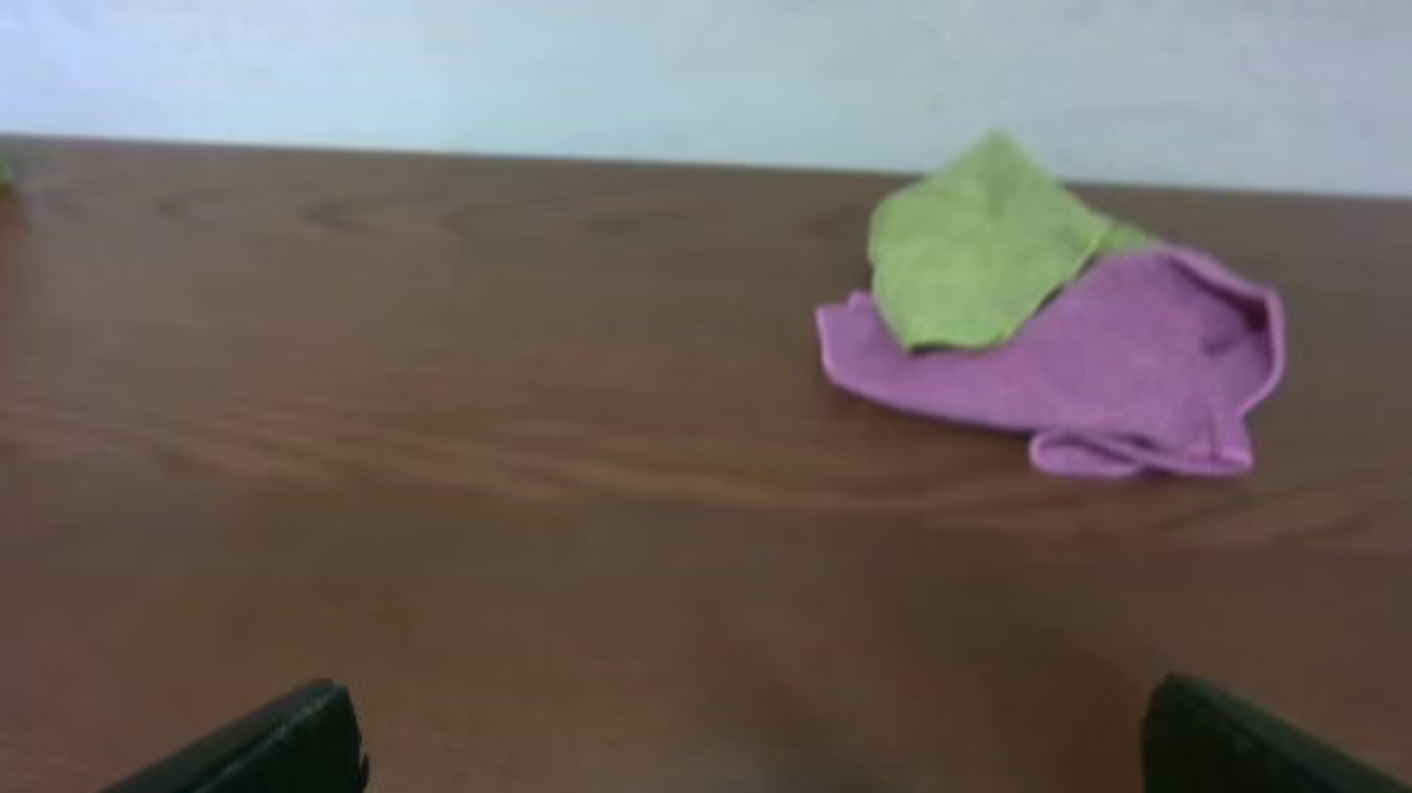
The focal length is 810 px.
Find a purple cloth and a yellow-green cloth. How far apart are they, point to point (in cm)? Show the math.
Purple cloth: pixel (1131, 375), depth: about 33.8 cm
Yellow-green cloth: pixel (986, 235), depth: about 44.2 cm
Difference in the image plane: about 9.0 cm
Depth difference = 44.2 - 33.8 = 10.4 cm
Distance = sqrt(difference in the image plane^2 + depth difference^2) = sqrt(9.0^2 + 10.4^2) = 13.8 cm
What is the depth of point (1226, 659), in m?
0.289
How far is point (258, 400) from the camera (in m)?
0.395
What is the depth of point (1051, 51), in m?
0.543
